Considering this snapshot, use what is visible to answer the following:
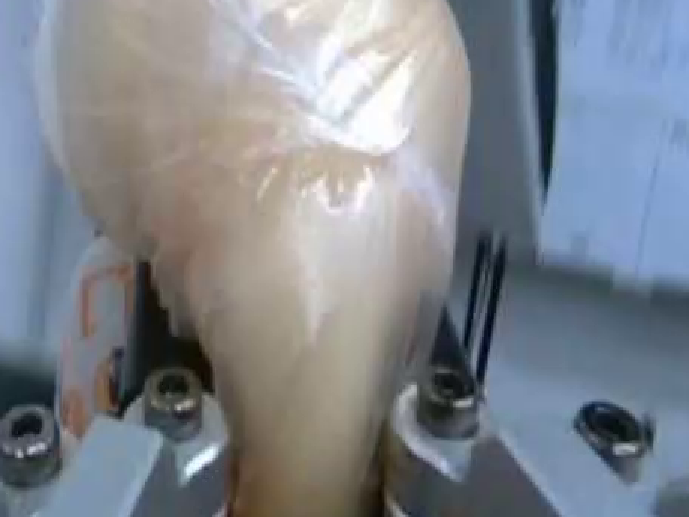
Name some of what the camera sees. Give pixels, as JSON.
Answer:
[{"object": "bagged bun", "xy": [260, 138]}]

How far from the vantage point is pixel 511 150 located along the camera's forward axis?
1.51 metres

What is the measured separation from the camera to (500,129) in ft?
4.97

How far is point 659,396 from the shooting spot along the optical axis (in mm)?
2877

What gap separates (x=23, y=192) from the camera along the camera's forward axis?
0.66 metres

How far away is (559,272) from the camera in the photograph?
9.118 feet

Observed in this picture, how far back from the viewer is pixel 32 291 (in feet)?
2.32

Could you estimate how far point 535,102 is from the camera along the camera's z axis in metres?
1.50

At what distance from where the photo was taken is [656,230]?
8.899 ft
